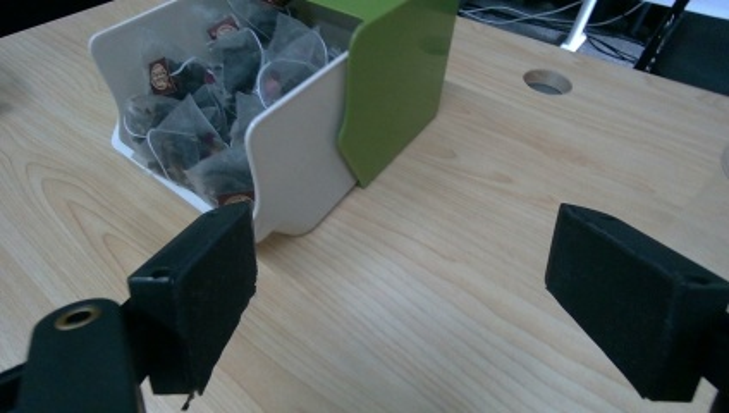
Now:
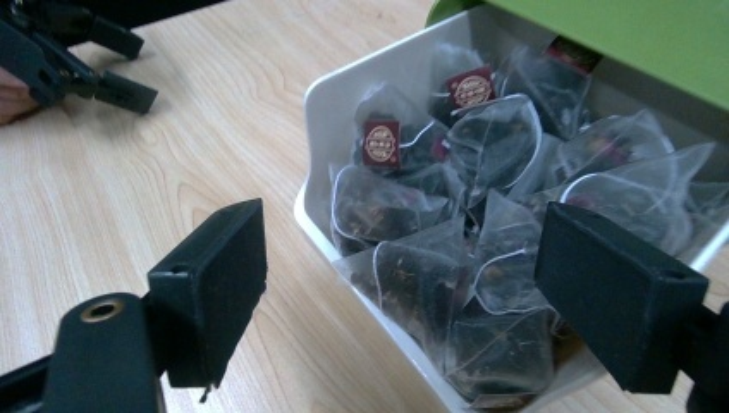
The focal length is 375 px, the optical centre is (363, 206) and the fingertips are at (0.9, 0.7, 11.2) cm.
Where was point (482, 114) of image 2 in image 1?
[222, 44]
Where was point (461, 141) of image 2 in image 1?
[214, 65]
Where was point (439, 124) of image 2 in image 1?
[203, 60]
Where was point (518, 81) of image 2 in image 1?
[242, 20]
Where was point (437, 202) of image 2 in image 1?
[209, 111]
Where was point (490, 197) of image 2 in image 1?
[238, 96]
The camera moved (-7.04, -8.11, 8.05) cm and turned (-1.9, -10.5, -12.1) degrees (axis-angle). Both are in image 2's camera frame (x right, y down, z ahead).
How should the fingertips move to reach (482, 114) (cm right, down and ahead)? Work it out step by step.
In image 1: (222, 44)
Lens distortion: small
Corrected for the turn = (222, 44) rotated by (1.9, 10.5, 12.1) degrees = (331, 18)
Disparity in x = 331 - 482 = -151 px
Pixels from centre = 331 - 363 = -32 px
Depth = (focal length * move right - pixels from centre * move ahead) / disparity = (375 * (-7.04) - (-32) * 8.05) / (-151) = (-2640 - (-257.6)) / (-151) = -2382.4 / (-151) = 15.8 cm
Right of the camera = (x - centre x) * depth / focal length = (482 - 363) * 15.8 / 375 = 5.0 cm
Down from the camera = (y - centre y) * depth / focal length = (114 - 206) * 15.8 / 375 = -3.9 cm
Offset = (right, down, depth) - fingertips = (5.0, -3.9, 15.8) - (0.9, 0.7, 11.2) = (4.1, -4.6, 4.6) cm
Between the fingers? no
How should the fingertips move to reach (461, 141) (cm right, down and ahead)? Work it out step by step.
In image 1: (214, 65)
Lens distortion: small
Corrected for the turn = (214, 65) rotated by (1.9, 10.5, 12.1) degrees = (319, 37)
Disparity in x = 319 - 461 = -142 px
Pixels from centre = 319 - 363 = -44 px
Depth = (focal length * move right - pixels from centre * move ahead) / disparity = (375 * (-7.04) - (-44) * 8.05) / (-142) = (-2640 - (-354.2)) / (-142) = -2285.8 / (-142) = 16.1 cm
Right of the camera = (x - centre x) * depth / focal length = (461 - 363) * 16.1 / 375 = 4.2 cm
Down from the camera = (y - centre y) * depth / focal length = (141 - 206) * 16.1 / 375 = -2.8 cm
Offset = (right, down, depth) - fingertips = (4.2, -2.8, 16.1) - (0.9, 0.7, 11.2) = (3.3, -3.5, 4.9) cm
Between the fingers? no
